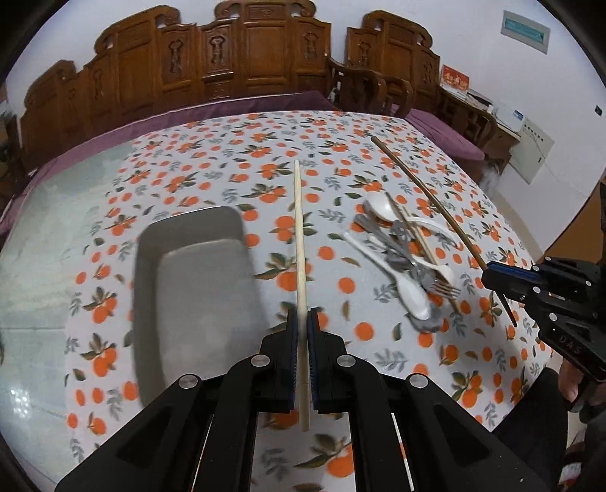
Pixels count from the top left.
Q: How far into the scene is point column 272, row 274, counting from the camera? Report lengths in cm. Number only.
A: 26.1
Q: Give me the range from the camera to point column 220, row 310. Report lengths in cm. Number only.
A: 22.7
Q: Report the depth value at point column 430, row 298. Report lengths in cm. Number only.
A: 25.9
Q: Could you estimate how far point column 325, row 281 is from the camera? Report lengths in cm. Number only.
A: 26.2
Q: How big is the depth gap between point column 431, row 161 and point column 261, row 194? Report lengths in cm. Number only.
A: 14.0
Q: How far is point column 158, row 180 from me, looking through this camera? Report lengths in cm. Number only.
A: 35.0
